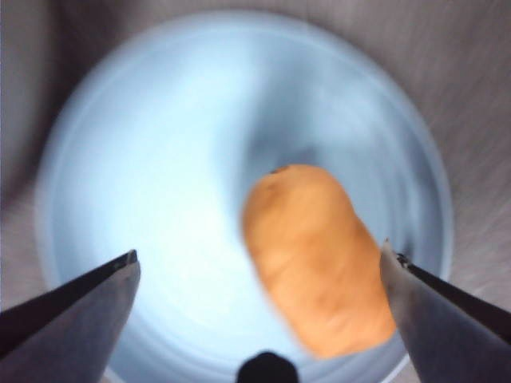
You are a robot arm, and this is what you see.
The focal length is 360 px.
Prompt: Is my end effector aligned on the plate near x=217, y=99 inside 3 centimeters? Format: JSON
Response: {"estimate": false}

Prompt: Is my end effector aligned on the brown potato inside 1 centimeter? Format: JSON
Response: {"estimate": false}

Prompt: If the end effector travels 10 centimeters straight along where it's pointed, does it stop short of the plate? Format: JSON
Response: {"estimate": false}

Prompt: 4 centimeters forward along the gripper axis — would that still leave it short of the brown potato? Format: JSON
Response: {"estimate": false}

